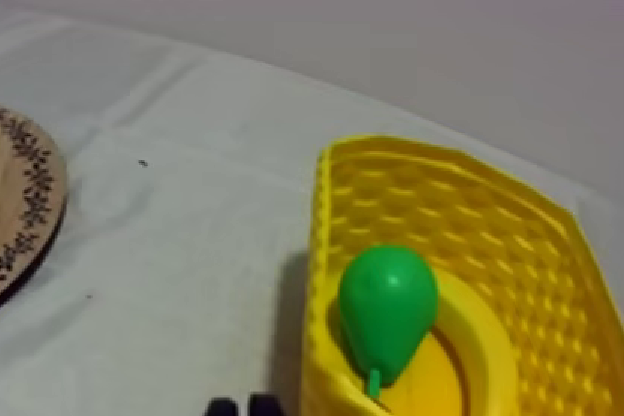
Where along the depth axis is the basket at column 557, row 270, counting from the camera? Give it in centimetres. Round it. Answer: 34 centimetres
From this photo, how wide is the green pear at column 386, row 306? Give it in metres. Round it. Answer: 0.06 metres
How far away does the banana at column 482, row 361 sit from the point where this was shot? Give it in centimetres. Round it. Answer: 34 centimetres
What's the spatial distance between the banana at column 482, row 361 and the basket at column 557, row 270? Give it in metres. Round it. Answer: 0.08 metres
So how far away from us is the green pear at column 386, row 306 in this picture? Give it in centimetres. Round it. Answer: 31 centimetres
